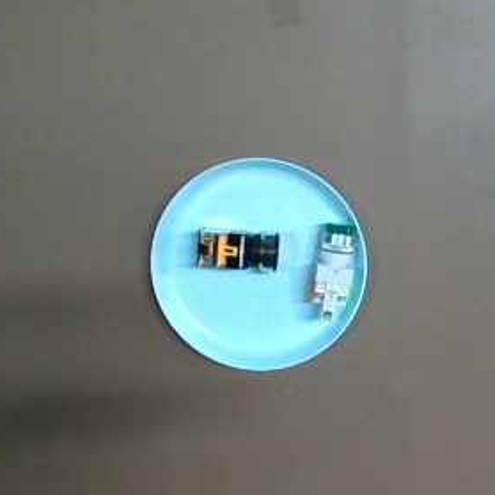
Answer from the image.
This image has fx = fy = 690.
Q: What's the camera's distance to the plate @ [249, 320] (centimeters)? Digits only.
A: 61.5
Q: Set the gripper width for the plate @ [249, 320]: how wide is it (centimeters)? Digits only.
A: 18.6
